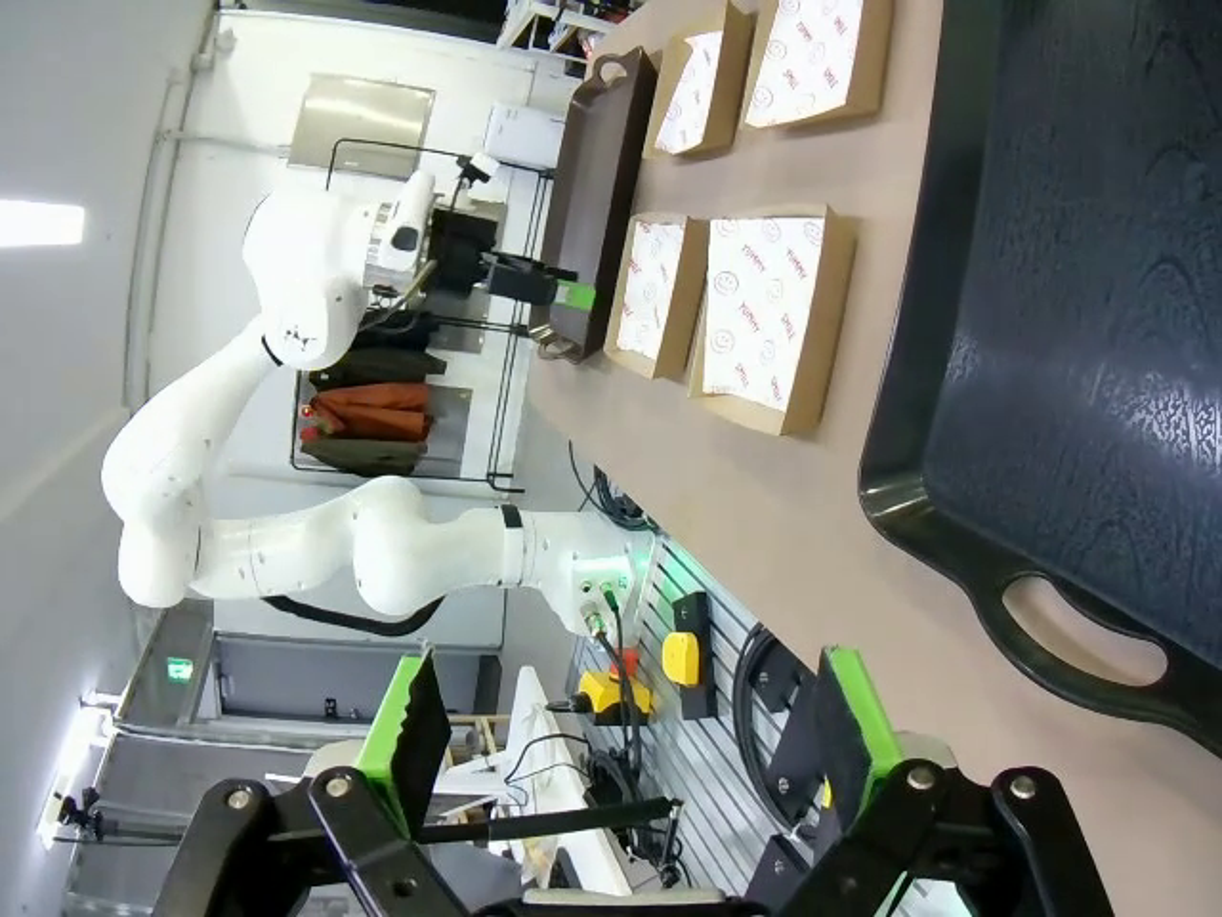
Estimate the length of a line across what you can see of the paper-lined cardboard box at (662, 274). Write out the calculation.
Physical span: about 14.9 cm
Opposite edges: (642, 374), (675, 215)
Apparent span = sqrt((675 - 642)^2 + (374 - 215)^2) = 162 px
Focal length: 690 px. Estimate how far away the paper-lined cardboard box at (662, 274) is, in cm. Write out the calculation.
Depth = focal length * physical span / apparent span = 690 * 14.9 / 162 = 63.5 cm
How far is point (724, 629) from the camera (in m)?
0.760
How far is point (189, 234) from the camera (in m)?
3.476
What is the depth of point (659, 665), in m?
0.878
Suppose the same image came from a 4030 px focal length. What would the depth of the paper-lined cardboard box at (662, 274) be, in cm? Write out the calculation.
Depth = focal length * physical span / apparent span = 4030 * 14.9 / 162 = 370.7 cm
